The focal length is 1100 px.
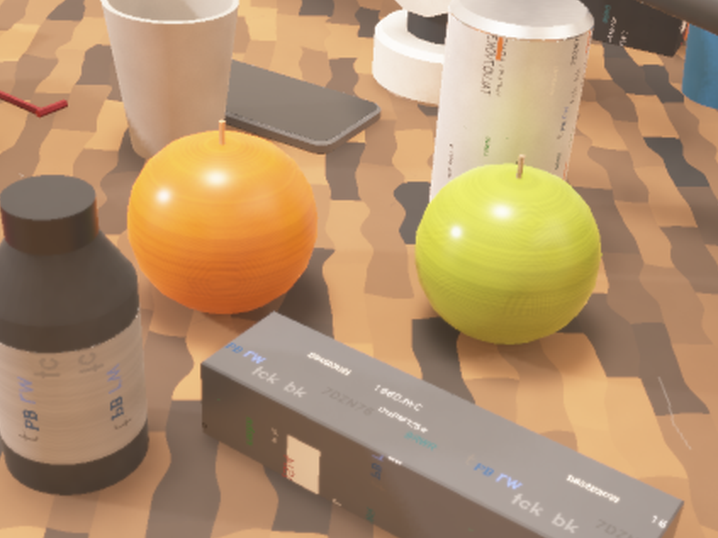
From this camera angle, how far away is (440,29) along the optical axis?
0.688 m

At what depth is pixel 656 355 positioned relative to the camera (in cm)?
48.6

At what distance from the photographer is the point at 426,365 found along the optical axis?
1.545 feet

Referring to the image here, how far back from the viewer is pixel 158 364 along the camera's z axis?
462 millimetres

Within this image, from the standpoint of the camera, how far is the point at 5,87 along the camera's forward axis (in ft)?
2.246

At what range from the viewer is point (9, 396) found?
37.6cm

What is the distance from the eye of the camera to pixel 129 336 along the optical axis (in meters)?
0.378

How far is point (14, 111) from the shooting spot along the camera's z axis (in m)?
0.657

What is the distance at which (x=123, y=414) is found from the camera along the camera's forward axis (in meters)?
0.389
